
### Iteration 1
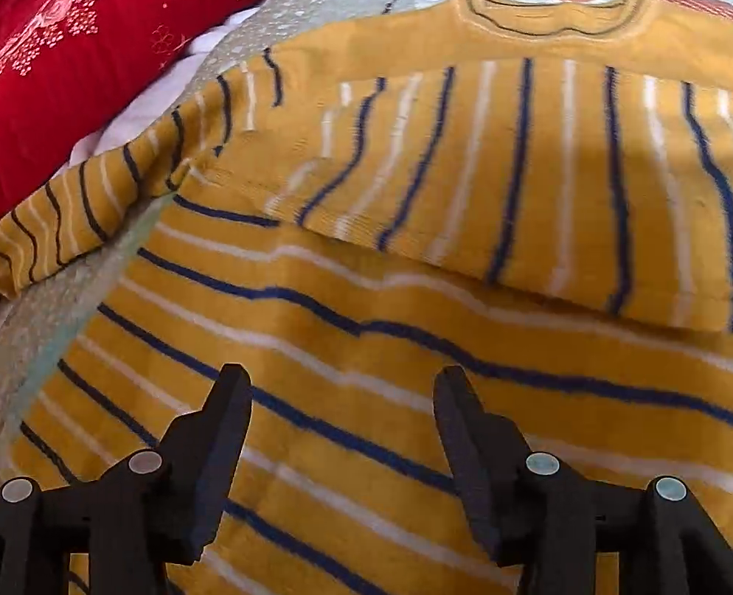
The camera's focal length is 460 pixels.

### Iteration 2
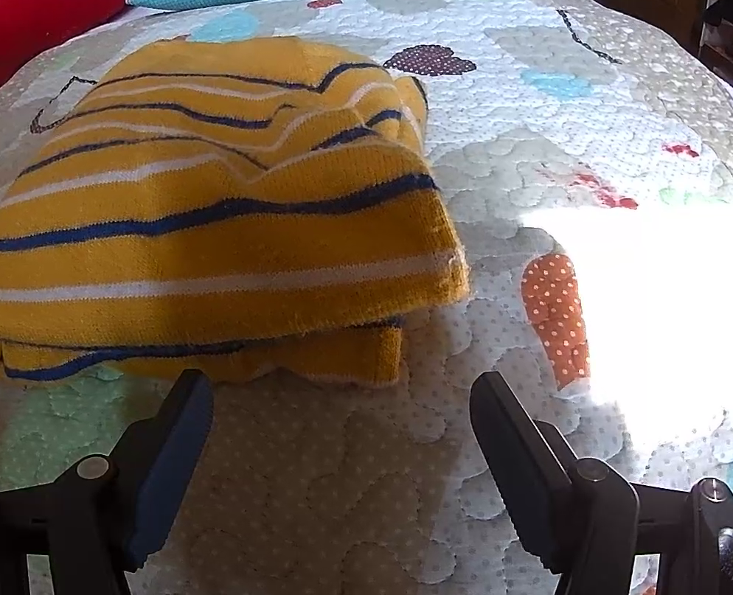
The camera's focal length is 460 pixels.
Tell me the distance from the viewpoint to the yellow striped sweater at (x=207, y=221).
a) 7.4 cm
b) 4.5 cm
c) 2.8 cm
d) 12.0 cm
d) 12.0 cm
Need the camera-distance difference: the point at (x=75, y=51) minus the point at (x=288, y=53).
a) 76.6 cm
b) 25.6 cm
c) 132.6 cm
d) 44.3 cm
b) 25.6 cm
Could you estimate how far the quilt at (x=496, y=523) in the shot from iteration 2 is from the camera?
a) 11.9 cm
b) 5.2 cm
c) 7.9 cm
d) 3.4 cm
a) 11.9 cm
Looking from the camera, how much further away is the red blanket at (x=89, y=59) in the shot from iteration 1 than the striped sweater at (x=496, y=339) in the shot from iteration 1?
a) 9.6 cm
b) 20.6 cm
b) 20.6 cm
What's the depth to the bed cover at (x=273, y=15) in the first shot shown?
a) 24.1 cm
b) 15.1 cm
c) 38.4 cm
c) 38.4 cm
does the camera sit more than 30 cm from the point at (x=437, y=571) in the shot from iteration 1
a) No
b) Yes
a) No
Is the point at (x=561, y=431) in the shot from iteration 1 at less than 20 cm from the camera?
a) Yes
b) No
a) Yes
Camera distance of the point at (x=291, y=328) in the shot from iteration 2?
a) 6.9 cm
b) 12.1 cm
b) 12.1 cm
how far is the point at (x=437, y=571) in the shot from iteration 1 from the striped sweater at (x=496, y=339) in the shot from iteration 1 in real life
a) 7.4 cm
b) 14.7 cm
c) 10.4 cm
a) 7.4 cm
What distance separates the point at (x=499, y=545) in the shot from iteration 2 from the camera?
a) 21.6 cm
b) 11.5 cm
b) 11.5 cm
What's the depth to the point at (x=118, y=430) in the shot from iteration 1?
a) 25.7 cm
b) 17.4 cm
b) 17.4 cm
